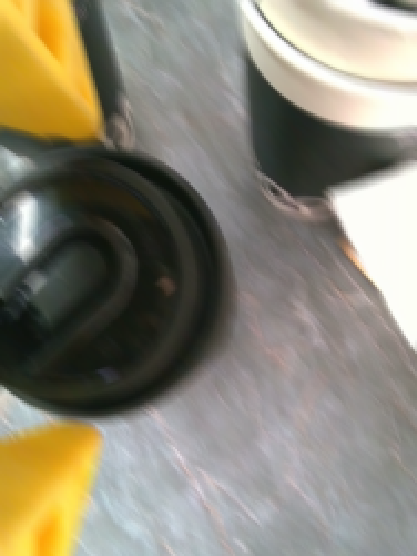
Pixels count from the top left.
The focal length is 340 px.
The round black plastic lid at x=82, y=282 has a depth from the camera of 9.5 cm.
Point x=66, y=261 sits 9.6 cm from the camera.
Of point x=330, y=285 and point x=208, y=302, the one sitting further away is point x=330, y=285.
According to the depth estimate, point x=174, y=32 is 21.1 cm from the camera.
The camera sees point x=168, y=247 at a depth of 9.9 cm.
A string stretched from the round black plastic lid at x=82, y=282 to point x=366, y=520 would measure 16.7 cm.
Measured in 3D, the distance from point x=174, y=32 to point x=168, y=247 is 18.4 cm.
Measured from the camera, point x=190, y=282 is 10.1 cm away.
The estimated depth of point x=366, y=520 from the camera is 15.6 cm.
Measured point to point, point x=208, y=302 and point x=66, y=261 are 4.5 cm apart.
